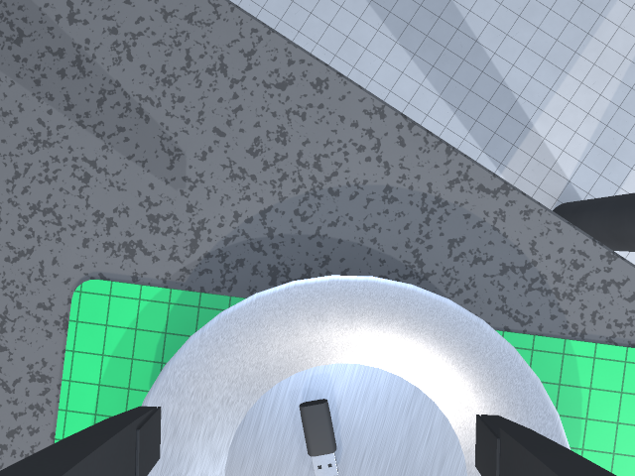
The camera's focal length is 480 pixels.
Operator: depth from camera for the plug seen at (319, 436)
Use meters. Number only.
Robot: 0.243
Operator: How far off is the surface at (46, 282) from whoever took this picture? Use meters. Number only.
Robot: 0.260
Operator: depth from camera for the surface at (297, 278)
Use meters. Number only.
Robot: 0.256
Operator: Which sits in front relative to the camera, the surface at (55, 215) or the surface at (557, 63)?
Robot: surface at (55, 215)
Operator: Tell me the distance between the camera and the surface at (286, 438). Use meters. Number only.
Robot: 0.251
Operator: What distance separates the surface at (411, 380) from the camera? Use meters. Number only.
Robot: 0.248
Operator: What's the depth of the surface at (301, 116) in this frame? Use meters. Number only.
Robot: 0.256
